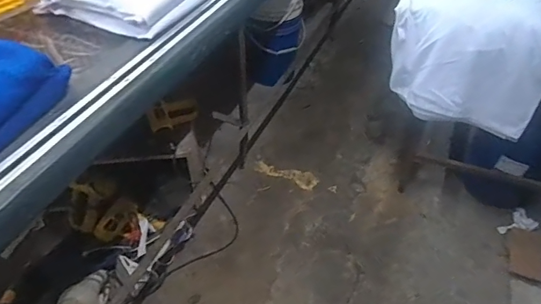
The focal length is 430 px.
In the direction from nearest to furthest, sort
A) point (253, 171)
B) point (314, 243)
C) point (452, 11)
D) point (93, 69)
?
1. point (93, 69)
2. point (452, 11)
3. point (314, 243)
4. point (253, 171)

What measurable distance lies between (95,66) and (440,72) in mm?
1011

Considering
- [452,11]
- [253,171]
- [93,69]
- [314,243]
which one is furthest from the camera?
[253,171]

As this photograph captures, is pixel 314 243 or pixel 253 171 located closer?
pixel 314 243

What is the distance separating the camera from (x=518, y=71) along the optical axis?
1.26 meters

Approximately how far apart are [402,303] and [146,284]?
87.9cm

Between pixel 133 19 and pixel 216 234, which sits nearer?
pixel 133 19

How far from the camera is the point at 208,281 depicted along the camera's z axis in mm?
1529

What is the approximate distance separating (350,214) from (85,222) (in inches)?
39.11

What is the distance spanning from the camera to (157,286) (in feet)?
4.95

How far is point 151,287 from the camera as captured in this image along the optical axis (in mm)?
1496

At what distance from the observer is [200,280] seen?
1533 millimetres

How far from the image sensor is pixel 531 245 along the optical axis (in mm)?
1623

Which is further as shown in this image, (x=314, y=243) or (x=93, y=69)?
(x=314, y=243)

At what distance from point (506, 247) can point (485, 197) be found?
8.28 inches

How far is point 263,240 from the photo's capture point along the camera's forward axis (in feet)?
5.43

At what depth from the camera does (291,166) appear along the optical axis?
2.02 m

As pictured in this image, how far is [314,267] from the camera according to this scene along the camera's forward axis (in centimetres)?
156.0

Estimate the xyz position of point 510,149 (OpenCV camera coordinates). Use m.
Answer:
(0.998, -0.011, 1.708)

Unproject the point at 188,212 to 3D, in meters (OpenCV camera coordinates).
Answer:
(-0.309, 0.233, 1.673)

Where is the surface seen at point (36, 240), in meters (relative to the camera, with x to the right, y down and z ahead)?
(-0.826, 0.316, 1.609)

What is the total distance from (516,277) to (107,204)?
4.964 ft

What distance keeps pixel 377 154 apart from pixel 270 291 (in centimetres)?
85.3
